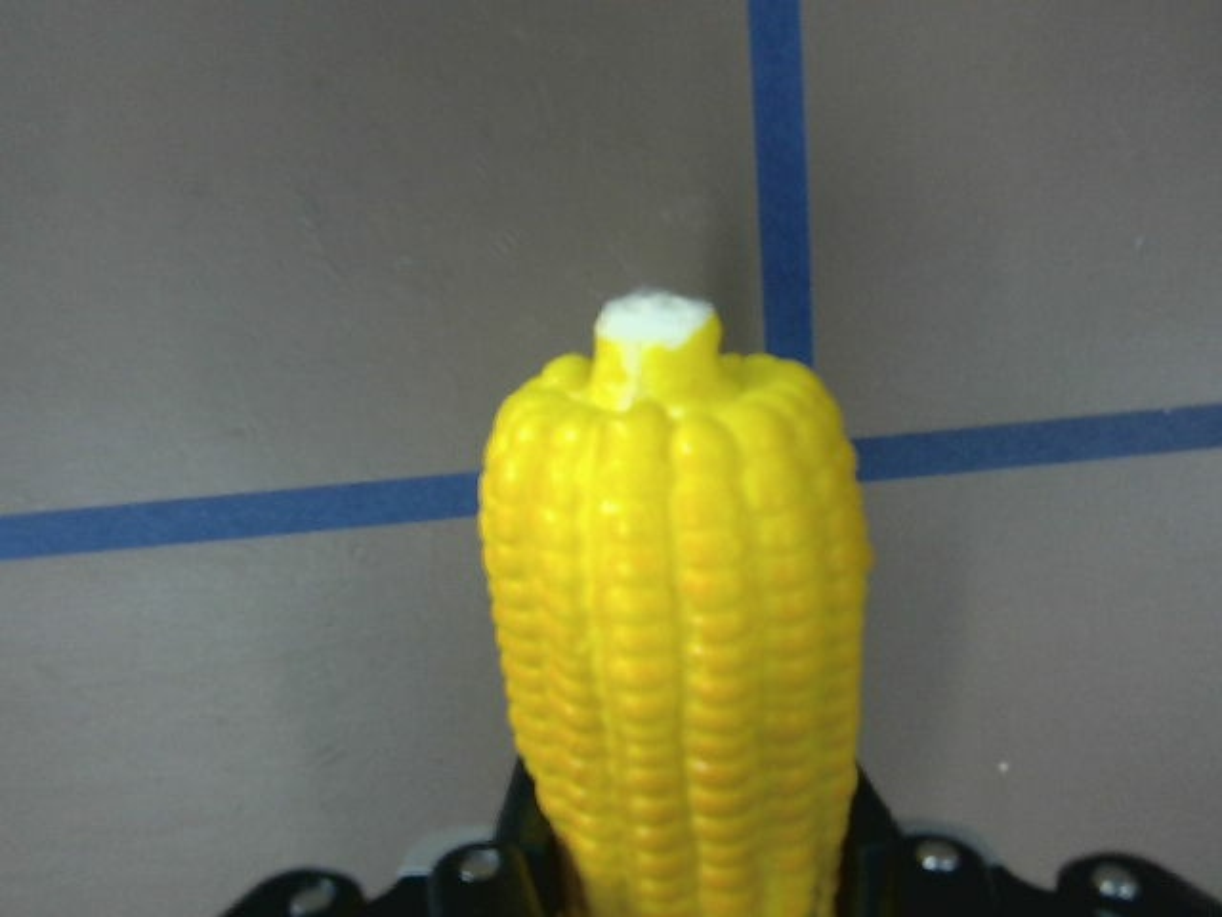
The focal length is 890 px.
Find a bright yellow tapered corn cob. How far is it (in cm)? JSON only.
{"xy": [673, 524], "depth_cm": 10.5}
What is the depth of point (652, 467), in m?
0.105
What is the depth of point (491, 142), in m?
0.171
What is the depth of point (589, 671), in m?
0.111
